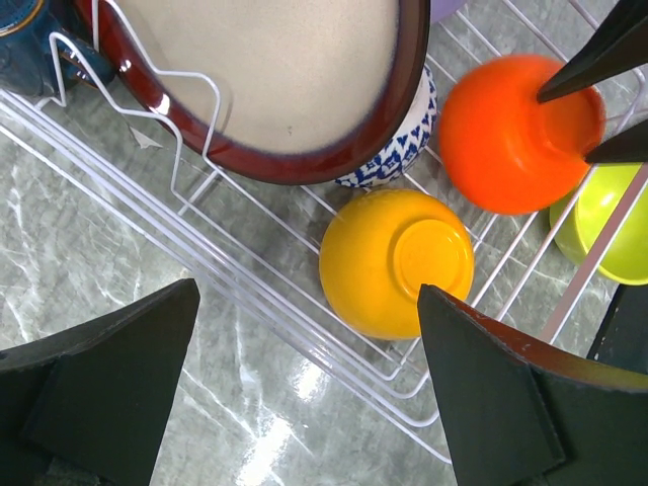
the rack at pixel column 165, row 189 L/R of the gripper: left
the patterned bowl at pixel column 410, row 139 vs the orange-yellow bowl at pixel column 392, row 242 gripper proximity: orange-yellow bowl
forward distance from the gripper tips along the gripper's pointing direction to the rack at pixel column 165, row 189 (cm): 13.1
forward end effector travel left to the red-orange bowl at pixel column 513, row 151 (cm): 11.5
